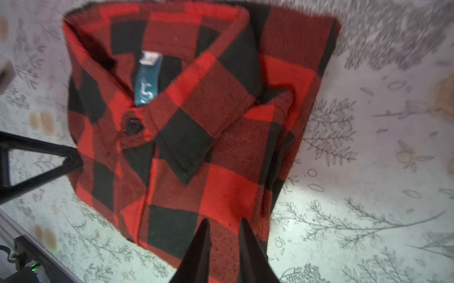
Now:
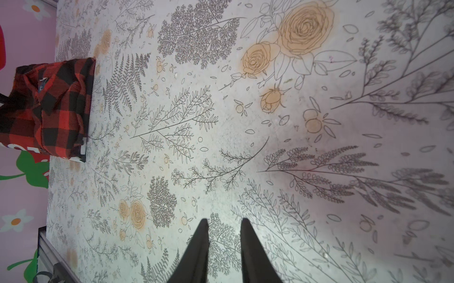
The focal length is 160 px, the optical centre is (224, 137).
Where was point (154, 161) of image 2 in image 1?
hidden
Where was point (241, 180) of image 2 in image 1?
[372, 245]
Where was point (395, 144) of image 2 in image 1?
out of view
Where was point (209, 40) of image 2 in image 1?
[377, 22]
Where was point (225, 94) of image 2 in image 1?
[381, 127]
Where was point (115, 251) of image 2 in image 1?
[127, 253]
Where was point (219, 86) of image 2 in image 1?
[373, 109]
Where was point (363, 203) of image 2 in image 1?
out of view
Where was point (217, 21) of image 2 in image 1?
out of view
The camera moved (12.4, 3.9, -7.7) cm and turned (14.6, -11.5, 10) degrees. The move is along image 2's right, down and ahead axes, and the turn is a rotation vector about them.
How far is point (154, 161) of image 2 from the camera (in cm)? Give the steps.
Same point in image 1: hidden, so can't triangulate
Depth by eye ≈ 21.9 cm
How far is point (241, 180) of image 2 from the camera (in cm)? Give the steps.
Same point in image 1: (372, 245)
Lens distortion: small, but non-square pixels can throw off triangulation
Depth by eye ≈ 14.8 cm
